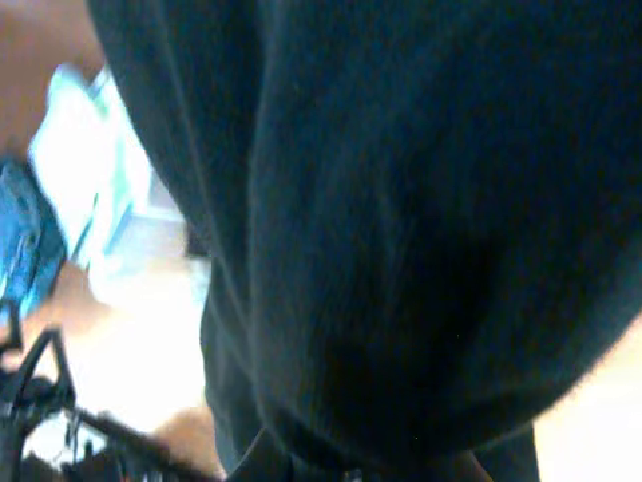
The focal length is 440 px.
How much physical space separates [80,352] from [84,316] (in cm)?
6.1

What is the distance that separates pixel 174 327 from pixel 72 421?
0.23 m

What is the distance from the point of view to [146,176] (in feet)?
2.00

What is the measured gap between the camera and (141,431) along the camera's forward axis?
635mm

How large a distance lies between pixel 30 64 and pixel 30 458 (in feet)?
2.17

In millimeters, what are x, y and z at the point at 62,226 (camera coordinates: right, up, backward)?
(-416, 23, -710)

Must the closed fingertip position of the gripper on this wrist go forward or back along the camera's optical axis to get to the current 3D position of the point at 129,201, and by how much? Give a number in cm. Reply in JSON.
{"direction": "forward", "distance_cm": 53.4}

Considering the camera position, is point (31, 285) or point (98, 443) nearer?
point (98, 443)

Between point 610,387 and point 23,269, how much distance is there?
815 mm

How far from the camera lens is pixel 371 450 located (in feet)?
0.21

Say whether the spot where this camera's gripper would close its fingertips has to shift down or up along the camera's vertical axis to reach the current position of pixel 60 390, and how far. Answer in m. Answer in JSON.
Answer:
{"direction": "down", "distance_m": 0.124}

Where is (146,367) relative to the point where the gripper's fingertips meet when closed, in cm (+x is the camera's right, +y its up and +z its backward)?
(-25.3, -14.7, -53.5)

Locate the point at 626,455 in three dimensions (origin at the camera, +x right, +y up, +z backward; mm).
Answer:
(243, -170, -333)

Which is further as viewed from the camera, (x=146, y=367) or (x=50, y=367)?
(x=146, y=367)

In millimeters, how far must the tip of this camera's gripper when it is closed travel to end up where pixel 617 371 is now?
345

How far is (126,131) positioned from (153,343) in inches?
11.75

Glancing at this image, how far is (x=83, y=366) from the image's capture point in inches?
27.91

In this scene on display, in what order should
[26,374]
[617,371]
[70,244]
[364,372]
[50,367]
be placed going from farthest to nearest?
1. [70,244]
2. [50,367]
3. [26,374]
4. [617,371]
5. [364,372]

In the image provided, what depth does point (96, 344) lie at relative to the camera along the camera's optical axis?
2.267 ft

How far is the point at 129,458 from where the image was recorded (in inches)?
24.01

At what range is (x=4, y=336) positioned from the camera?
1.666ft

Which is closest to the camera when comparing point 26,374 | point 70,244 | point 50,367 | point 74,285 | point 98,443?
point 26,374

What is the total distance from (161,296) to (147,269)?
0.152ft

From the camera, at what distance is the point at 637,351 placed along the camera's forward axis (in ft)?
1.08

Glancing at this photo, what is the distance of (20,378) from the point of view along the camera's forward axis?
43.3 centimetres

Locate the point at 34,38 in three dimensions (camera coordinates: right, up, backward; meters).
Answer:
(-0.516, 0.365, -0.791)

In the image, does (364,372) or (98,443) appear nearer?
(364,372)
